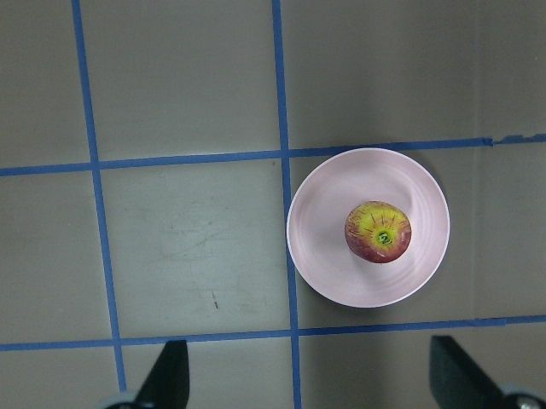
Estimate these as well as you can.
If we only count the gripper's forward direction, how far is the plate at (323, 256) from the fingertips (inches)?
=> About 13.6 in along the axis.
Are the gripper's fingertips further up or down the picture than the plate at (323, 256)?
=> The gripper's fingertips are further down in the picture.
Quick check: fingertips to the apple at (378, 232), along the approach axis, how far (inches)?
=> The apple at (378, 232): 10.9 in.
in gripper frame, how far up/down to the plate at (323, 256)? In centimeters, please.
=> The up/down move of the end effector in its own frame that lines it up with the plate at (323, 256) is 4.4 cm down.
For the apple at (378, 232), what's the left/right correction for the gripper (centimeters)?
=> Around 10.1 cm to the right.
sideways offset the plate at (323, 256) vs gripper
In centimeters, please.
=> 5.0 cm to the right to line up with the plate at (323, 256).
